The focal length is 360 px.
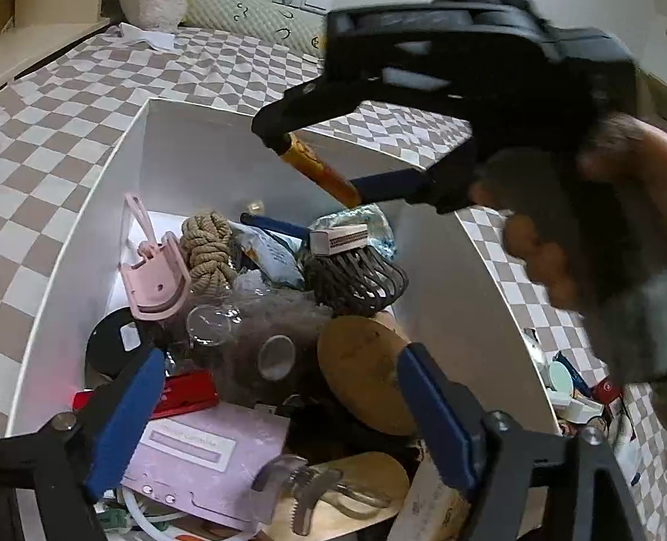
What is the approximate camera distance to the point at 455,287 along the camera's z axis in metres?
0.277

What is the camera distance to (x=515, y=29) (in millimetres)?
85

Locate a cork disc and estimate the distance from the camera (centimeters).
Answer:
(363,367), 21.8 centimeters

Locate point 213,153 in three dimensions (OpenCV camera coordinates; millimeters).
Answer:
(-99, -99, 277)

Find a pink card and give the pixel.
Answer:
(201, 460)

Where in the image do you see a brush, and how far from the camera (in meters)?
(357, 275), 0.297 meters

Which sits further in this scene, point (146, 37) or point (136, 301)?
point (146, 37)

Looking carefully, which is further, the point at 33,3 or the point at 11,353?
the point at 33,3

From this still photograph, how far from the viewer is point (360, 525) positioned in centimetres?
15.2

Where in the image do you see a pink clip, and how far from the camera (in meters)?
(157,275), 0.192 meters

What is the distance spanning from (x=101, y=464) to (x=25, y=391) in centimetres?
5.0

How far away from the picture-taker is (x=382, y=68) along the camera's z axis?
110 mm

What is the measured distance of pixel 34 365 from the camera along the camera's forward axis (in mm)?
88

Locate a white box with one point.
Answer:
(73,263)

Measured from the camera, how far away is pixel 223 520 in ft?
0.414

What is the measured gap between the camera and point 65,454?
0.055 meters

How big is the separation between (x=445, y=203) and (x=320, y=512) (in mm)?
186

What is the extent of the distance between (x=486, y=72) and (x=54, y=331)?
0.188 metres

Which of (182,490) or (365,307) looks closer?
(182,490)

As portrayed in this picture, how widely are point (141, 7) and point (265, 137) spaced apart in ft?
2.365

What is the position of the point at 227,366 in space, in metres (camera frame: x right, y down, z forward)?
(-0.059, 0.055, 0.190)

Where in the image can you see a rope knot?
(209, 246)

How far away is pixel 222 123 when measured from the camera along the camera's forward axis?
0.259 meters
